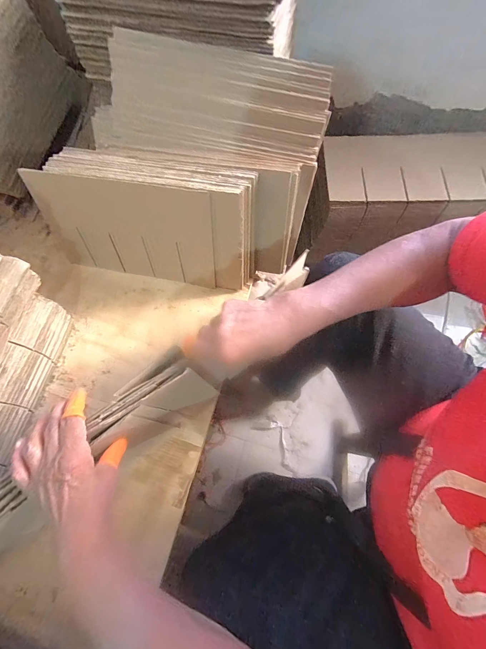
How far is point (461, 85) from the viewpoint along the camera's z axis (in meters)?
0.651

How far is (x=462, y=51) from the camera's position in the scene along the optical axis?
23.83 inches

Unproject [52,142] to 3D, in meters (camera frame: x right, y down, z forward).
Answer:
(-0.457, -0.436, 0.663)

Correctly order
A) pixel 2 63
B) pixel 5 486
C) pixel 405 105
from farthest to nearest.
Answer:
1. pixel 405 105
2. pixel 2 63
3. pixel 5 486

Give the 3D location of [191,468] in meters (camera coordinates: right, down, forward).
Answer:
(-0.087, 0.246, 0.471)

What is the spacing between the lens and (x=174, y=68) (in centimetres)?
41.6

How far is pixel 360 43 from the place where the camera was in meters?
0.641

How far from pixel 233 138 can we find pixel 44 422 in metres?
0.464

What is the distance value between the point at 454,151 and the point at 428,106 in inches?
5.41

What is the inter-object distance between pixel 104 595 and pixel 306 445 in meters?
0.650

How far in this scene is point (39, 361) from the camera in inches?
20.12

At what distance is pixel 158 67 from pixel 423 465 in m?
0.625

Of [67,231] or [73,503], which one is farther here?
[67,231]

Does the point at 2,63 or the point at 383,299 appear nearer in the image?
the point at 383,299

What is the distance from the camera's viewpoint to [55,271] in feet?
2.041

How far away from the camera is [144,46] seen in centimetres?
40.9

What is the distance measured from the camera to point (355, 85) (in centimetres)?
67.4

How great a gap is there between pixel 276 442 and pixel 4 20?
1071 mm

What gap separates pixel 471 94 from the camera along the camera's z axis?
0.658m

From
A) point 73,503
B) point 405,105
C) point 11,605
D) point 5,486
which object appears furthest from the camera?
point 405,105

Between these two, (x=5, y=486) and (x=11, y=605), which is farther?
(x=11, y=605)

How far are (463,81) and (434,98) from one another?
5.9 cm

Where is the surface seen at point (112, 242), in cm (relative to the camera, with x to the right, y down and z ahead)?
(-26.1, -16.3, 55.0)
